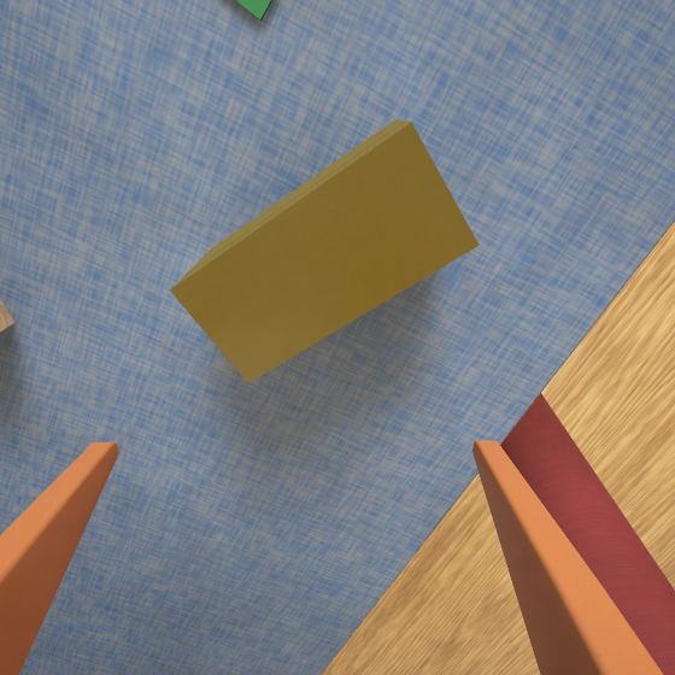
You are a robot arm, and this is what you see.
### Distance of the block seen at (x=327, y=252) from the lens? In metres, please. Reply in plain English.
0.152 m.

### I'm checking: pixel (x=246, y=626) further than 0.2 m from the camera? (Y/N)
Y

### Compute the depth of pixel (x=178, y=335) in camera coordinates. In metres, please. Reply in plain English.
Close to 0.223 m.

